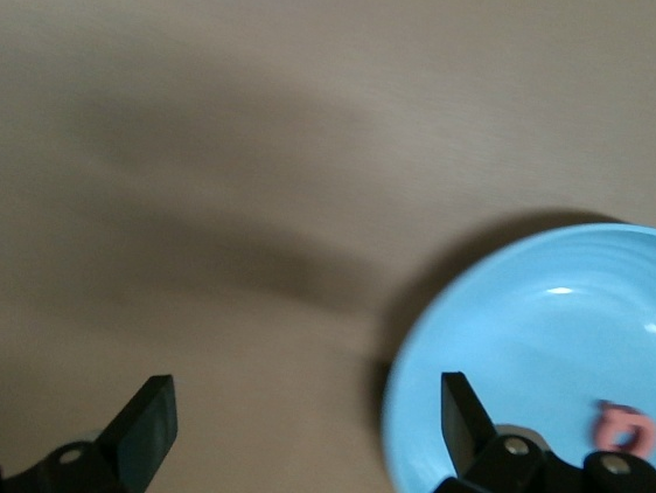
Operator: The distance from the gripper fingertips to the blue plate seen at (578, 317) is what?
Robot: The distance separating the blue plate from the fingertips is 15.1 centimeters.
